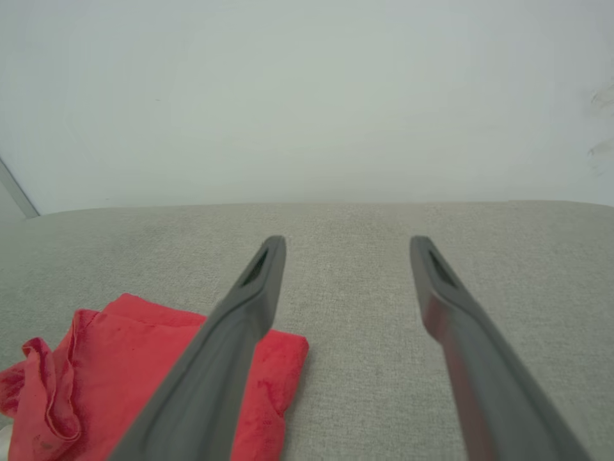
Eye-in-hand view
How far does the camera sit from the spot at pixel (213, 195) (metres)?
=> 0.767 metres
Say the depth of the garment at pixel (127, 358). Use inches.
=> 10.6 inches
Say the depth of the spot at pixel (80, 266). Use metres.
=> 0.438 metres
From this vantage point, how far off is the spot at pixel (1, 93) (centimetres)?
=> 78.0 centimetres
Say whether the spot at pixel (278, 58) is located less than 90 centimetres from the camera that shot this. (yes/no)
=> Yes
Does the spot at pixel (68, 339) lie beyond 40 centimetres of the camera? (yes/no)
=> No
